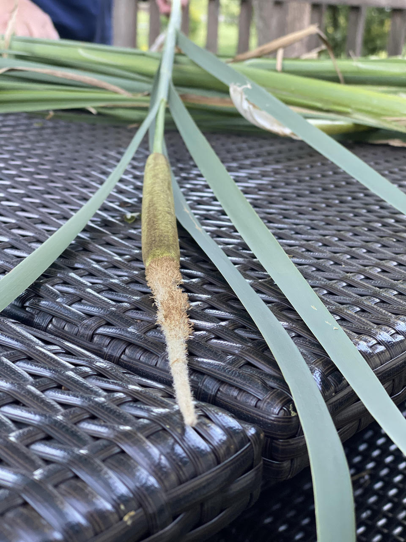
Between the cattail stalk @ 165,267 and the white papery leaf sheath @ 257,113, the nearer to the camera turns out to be the cattail stalk.
